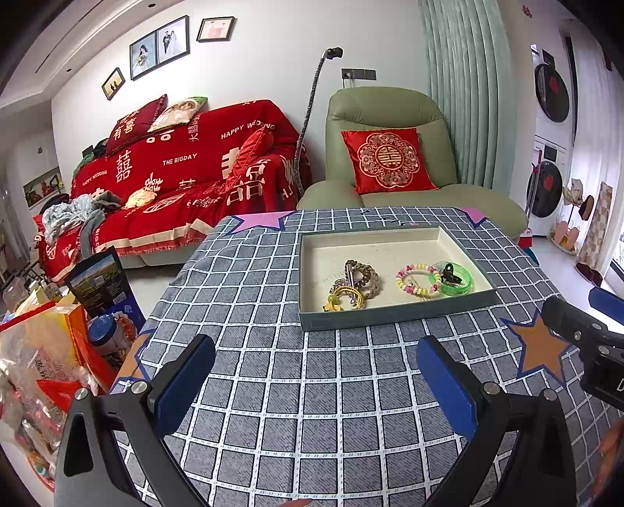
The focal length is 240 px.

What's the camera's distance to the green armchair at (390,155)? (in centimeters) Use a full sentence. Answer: Seen from the camera, the green armchair at (390,155) lies at a depth of 103.8 centimetres.
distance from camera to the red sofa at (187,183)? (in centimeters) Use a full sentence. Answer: The range from the camera to the red sofa at (187,183) is 145.0 centimetres.
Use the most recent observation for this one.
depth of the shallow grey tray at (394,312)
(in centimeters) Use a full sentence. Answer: Measured from the camera, the shallow grey tray at (394,312) is 28.5 centimetres away.
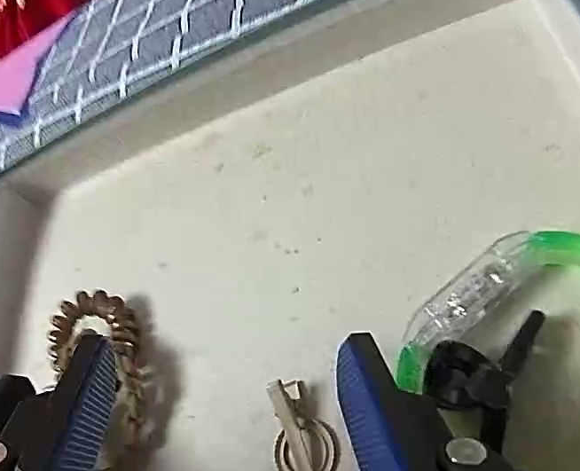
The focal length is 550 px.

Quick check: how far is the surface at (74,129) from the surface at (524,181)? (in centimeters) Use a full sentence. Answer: The segment joining the surface at (74,129) and the surface at (524,181) has a length of 20.3 centimetres.
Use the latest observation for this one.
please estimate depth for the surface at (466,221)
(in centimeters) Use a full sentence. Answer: The surface at (466,221) has a depth from the camera of 16.4 centimetres.
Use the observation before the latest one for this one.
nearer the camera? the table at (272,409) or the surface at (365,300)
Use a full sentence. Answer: Between the surface at (365,300) and the table at (272,409), the nearer to the camera turns out to be the table at (272,409).
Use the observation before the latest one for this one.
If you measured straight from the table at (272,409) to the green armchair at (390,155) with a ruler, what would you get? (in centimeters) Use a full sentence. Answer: The distance separating the table at (272,409) and the green armchair at (390,155) is roughly 114.6 centimetres.
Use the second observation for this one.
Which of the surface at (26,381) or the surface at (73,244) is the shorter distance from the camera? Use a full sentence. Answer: Comparing the surface at (26,381) with the surface at (73,244), the nearer to the camera is the surface at (26,381).
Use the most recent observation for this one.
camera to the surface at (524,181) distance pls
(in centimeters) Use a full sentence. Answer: The depth of the surface at (524,181) is 15.9 centimetres.
